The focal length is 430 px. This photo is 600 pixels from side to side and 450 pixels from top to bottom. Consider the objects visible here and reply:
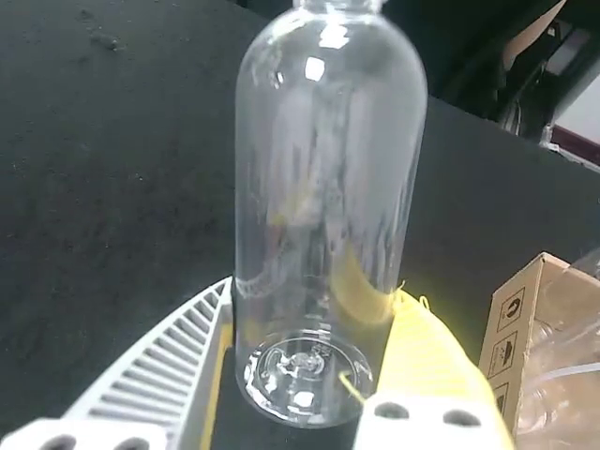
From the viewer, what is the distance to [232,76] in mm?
370

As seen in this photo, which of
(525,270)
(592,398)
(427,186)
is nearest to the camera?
(592,398)

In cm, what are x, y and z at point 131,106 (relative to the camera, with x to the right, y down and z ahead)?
(-12.0, -8.7, 32.6)

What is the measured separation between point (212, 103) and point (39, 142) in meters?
0.13

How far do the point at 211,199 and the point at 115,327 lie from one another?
10.2cm

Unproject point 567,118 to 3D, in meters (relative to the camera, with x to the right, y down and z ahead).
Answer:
(1.091, -0.398, 1.674)

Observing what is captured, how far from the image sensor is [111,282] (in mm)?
242

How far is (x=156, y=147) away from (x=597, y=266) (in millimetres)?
277

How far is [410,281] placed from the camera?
281 mm

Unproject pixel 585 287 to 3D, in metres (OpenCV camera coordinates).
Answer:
(0.157, 0.035, 0.225)

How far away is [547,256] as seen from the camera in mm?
247

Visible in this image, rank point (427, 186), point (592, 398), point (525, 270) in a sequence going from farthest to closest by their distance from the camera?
point (427, 186), point (525, 270), point (592, 398)

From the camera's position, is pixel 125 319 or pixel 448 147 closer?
pixel 125 319

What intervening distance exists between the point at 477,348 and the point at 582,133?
5.722 feet

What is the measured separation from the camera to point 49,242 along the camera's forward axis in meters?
0.25

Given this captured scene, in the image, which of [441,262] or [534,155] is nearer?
[441,262]

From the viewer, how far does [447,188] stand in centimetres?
33.9

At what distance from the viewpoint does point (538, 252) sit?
31.7 centimetres

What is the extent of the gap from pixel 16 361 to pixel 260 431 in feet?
0.41

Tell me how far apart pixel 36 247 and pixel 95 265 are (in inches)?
1.39

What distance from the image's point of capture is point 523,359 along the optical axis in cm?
21.1

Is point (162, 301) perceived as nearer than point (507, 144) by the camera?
Yes

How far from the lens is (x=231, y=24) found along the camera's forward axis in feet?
1.37
